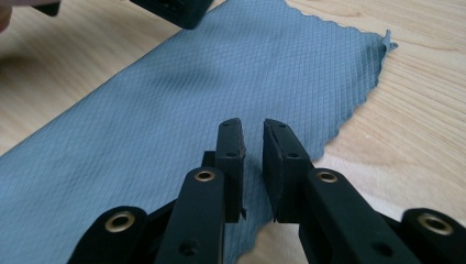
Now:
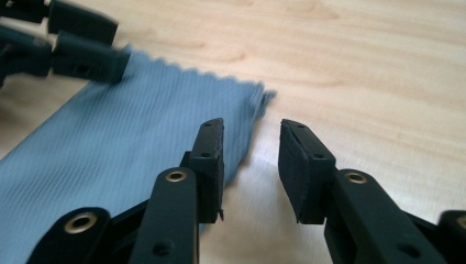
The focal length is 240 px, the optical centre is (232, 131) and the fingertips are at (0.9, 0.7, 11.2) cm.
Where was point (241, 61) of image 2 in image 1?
[357, 17]
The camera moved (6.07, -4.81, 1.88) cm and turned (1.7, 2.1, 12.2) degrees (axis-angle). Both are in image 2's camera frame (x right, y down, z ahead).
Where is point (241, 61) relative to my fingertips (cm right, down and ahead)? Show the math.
In image 1: (357, 17)
Lens distortion: small
With the camera's turn undone = (357, 17) rotated by (-1.7, -2.1, -12.2) degrees = (319, 5)
Parallax in x = 319 - 241 = 78 px
Pixels from centre = 319 - 232 = 87 px
Depth = (focal length * move right - pixels from centre * move ahead) / parallax = (240 * 6.07 - 87 * 1.88) / 78 = (1456.8 - 163.56) / 78 = 1293.24 / 78 = 16.6 cm
Right of the camera = (x - centre x) * depth / focal length = (241 - 232) * 16.6 / 240 = 0.6 cm
Down from the camera = (y - centre y) * depth / focal length = (61 - 131) * 16.6 / 240 = -4.8 cm
Offset = (right, down, depth) - fingertips = (0.6, -4.8, 16.6) - (0.9, 0.7, 11.2) = (-0.3, -5.5, 5.4) cm
Is that point where the fingertips would close? no
